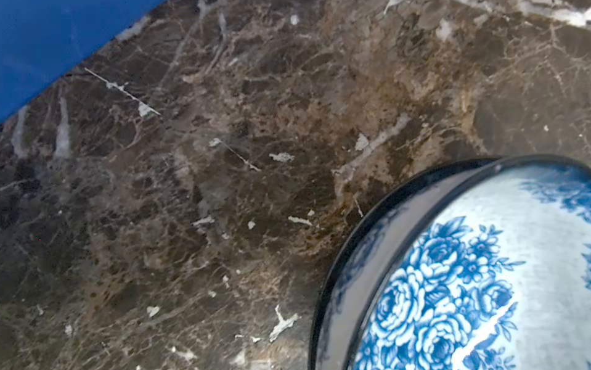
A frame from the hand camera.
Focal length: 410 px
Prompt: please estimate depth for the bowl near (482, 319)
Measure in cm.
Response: 14.4 cm

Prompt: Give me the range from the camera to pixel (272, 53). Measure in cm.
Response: 18.2 cm

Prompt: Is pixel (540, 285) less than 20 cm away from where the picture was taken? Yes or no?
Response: Yes

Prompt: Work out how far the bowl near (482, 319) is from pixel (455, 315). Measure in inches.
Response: 0.4 in

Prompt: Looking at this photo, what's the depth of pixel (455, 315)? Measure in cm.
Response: 14.2 cm

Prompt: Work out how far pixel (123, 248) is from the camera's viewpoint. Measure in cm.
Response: 18.0 cm

